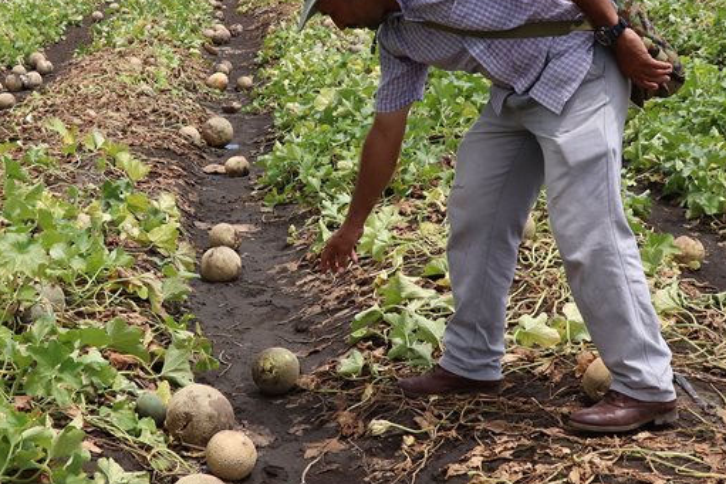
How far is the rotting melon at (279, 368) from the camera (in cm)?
515.2
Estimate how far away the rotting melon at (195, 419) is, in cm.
452.3
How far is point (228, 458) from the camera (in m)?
4.348
